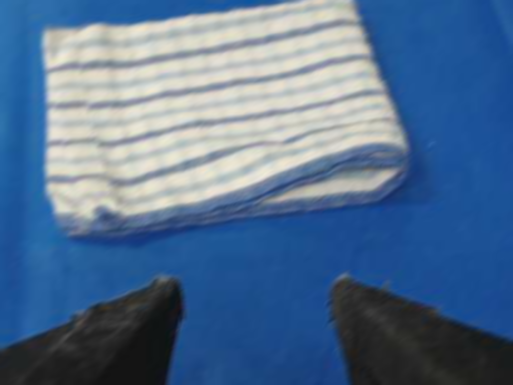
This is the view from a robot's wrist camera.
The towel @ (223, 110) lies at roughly 434 mm from the camera.
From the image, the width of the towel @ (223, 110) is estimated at 182 mm.
